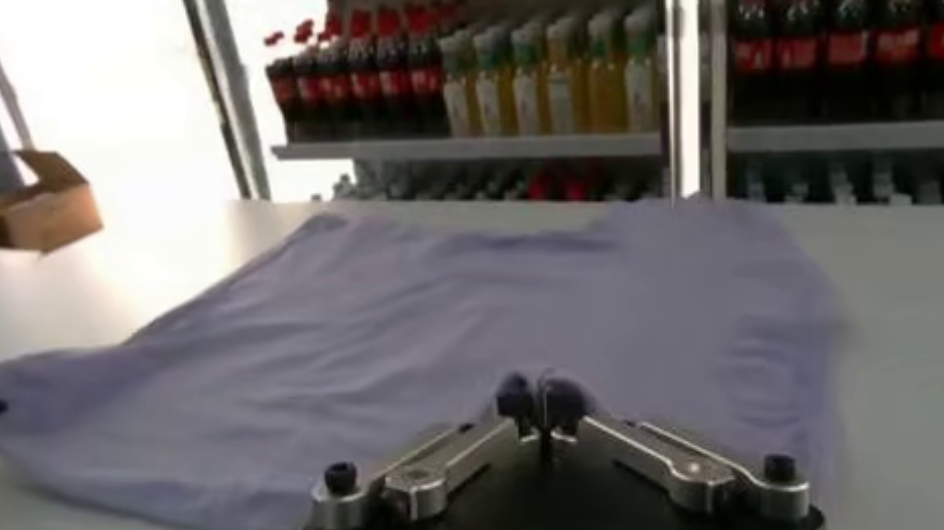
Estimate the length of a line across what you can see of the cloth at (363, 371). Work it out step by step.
True span ≈ 59.0 cm
Endpoints: (7, 413), (837, 317)
Apparent span = √((837 − 7)² + (413 − 317)²) = 836 px
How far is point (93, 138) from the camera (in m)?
2.618
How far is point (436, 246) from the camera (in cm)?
67.2
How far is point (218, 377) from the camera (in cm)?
51.3
